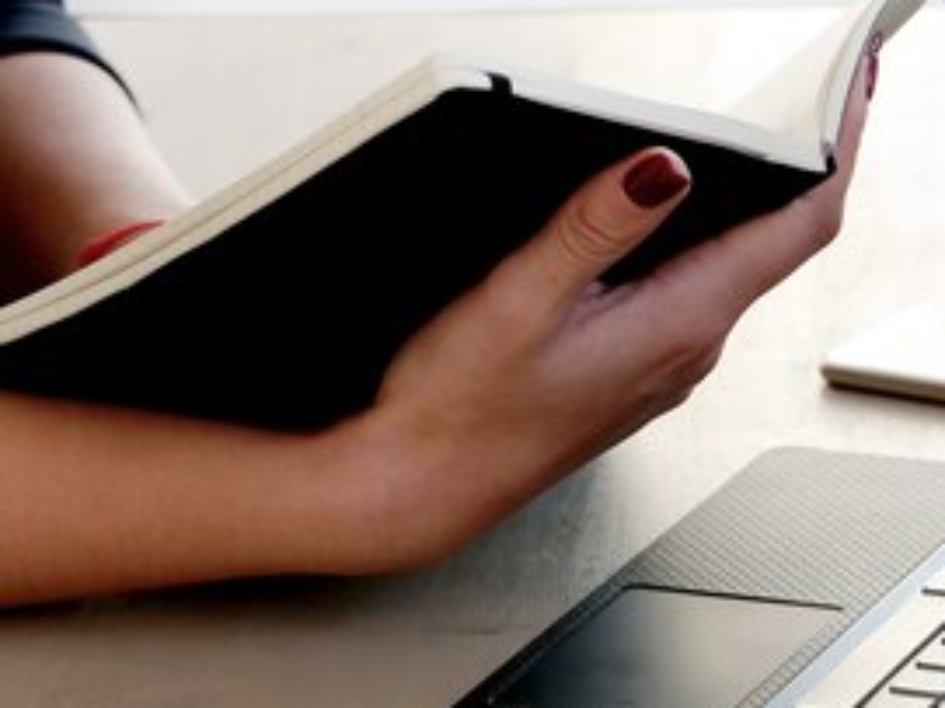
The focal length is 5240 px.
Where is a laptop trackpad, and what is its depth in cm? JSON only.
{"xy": [667, 657], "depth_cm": 152.1}
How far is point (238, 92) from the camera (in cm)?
207.9
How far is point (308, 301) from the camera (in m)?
1.512
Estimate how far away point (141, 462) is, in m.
1.584
